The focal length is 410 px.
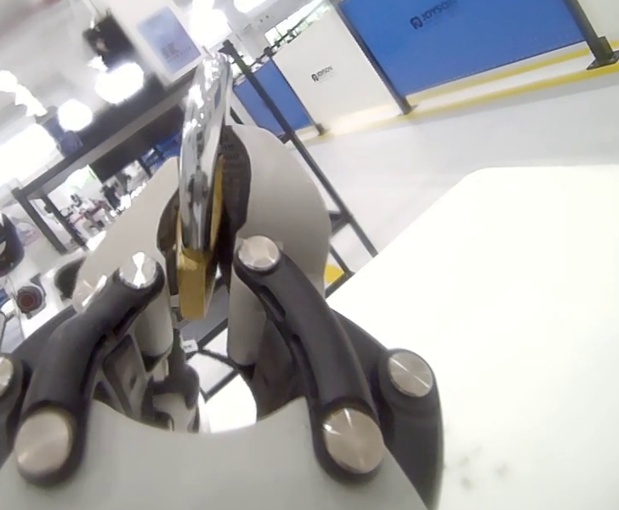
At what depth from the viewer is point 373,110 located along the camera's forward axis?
141.68 inches

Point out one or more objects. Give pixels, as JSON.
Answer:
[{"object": "brass padlock", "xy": [195, 264]}]

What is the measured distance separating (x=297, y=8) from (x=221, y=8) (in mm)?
1136

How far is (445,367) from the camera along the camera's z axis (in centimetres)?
46.2

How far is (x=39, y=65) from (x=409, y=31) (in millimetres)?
4801

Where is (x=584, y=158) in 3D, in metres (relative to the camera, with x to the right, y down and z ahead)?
(1.013, -0.362, 1.678)

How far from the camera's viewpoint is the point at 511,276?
0.502 m

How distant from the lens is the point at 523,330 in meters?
0.443

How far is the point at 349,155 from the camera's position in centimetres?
348.6

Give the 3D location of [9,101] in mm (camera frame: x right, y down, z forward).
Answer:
(-4199, -2080, 4774)

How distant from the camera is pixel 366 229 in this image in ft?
7.557

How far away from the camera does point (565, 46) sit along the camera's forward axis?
2194 mm

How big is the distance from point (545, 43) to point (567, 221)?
2256mm

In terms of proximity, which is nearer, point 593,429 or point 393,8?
point 593,429

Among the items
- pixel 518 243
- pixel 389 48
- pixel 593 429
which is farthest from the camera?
pixel 389 48

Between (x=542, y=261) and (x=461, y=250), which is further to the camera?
(x=461, y=250)

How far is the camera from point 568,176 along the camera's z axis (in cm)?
57.5

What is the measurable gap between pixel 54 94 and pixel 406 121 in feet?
15.134
